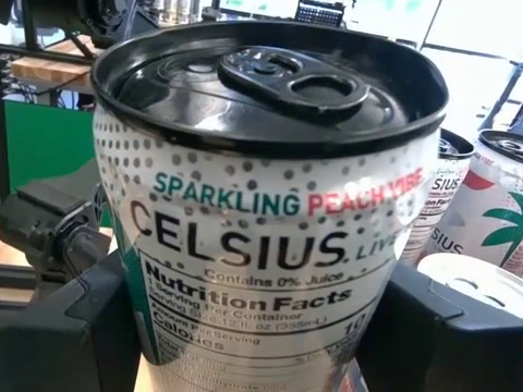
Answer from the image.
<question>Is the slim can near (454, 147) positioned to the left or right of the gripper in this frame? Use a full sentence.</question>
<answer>To center on the slim can near (454, 147), the arm must translate right.</answer>
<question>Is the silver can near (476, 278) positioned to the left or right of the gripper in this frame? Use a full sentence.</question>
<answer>To center on the silver can near (476, 278), the arm must translate right.</answer>
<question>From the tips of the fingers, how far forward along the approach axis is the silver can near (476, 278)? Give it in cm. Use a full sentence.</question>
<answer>In the gripper's forward direction, the gap from the tips to the silver can near (476, 278) measures 2.0 centimetres.</answer>
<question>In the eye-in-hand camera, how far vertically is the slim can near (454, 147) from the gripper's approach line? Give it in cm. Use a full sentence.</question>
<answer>The tool-frame vertical offset from the gripper line to the slim can near (454, 147) comes out to 1.5 centimetres up.</answer>
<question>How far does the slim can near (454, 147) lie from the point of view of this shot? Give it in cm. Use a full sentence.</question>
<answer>The depth at the slim can near (454, 147) is 17.4 centimetres.</answer>
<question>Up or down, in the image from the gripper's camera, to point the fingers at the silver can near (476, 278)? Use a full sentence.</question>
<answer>From the wrist cam's viewpoint, getting the tool on the silver can near (476, 278) means going down.</answer>
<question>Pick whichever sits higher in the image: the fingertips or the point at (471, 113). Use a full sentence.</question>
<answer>In the image, the point at (471, 113) appears higher than the fingertips.</answer>
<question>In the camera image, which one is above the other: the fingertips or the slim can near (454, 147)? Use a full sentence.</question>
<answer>The slim can near (454, 147) appears above the fingertips in the camera image.</answer>
